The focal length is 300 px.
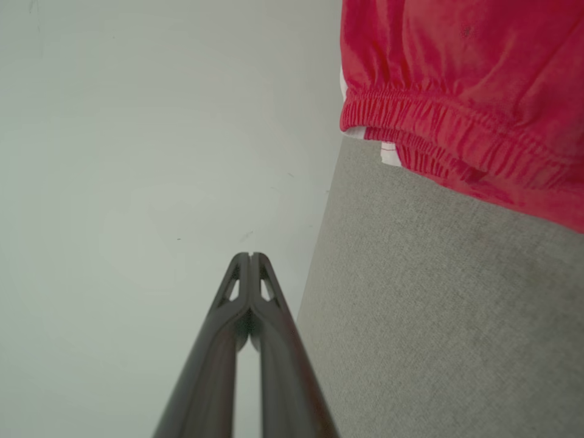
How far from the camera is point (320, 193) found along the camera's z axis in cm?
54.8

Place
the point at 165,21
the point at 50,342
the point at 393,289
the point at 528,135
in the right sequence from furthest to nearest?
the point at 50,342
the point at 165,21
the point at 393,289
the point at 528,135

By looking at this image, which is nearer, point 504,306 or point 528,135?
point 528,135

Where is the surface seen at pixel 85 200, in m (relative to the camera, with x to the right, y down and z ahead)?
(-0.356, -0.032, 0.474)

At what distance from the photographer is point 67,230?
484 millimetres

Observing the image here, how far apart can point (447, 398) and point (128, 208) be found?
0.504 m

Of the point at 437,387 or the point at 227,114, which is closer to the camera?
the point at 437,387

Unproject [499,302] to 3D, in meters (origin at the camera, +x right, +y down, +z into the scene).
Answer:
(0.095, 0.038, 0.149)

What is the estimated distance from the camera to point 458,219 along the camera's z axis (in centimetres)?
17.5

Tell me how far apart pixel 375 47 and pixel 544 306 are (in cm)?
13.4

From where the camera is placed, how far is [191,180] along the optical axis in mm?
498

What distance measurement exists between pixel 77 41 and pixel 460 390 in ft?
1.916

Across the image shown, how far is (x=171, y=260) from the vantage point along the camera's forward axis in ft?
1.762

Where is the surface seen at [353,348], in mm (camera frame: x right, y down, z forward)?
(52, 112, 266)

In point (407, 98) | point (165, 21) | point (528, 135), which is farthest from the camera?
point (165, 21)

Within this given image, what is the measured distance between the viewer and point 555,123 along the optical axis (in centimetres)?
8.8

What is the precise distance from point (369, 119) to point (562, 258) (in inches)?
3.79

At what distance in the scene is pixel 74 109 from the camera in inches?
16.77

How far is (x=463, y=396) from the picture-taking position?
16.0 centimetres

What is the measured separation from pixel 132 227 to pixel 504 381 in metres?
0.527

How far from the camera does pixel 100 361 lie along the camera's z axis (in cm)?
58.7

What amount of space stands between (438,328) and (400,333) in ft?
0.115
